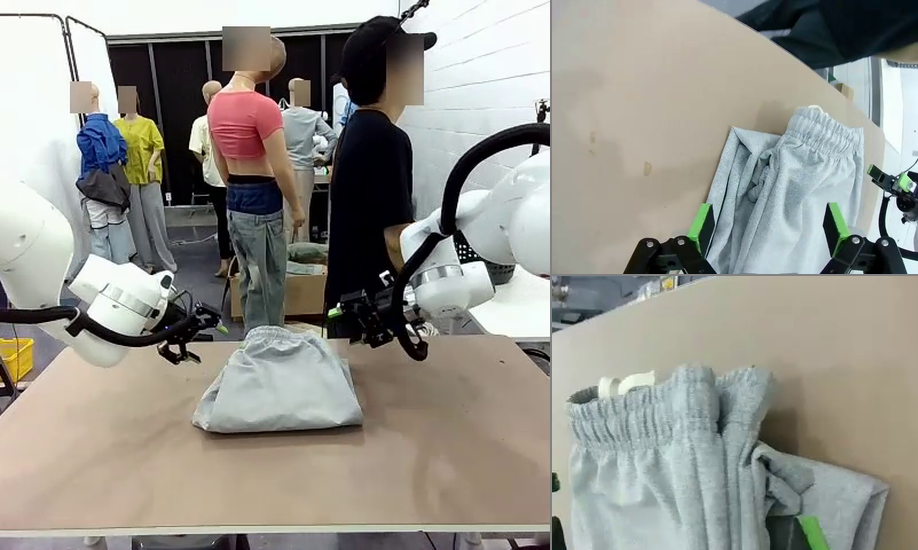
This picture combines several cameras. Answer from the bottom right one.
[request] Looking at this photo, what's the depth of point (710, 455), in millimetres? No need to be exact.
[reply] about 215mm
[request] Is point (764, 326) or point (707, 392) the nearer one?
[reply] point (707, 392)
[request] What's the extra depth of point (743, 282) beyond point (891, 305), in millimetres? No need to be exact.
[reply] about 91mm
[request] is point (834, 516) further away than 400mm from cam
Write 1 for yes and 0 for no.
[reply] 0
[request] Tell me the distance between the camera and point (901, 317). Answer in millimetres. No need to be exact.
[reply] about 185mm
